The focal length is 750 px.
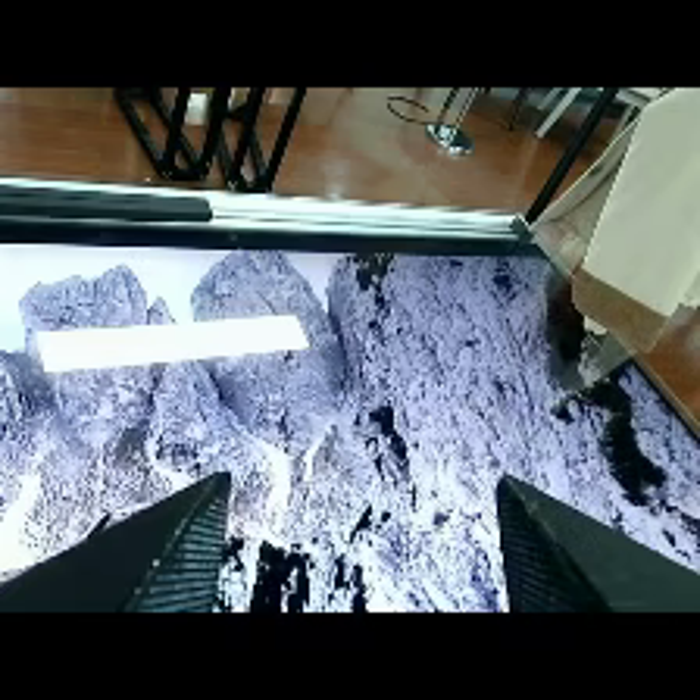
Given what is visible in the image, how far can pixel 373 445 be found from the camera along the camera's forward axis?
673 mm

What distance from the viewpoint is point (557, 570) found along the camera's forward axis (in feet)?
0.333

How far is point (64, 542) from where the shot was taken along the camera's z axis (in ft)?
1.691

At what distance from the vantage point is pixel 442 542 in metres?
0.119

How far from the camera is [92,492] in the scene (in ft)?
1.798

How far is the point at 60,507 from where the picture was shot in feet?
0.492
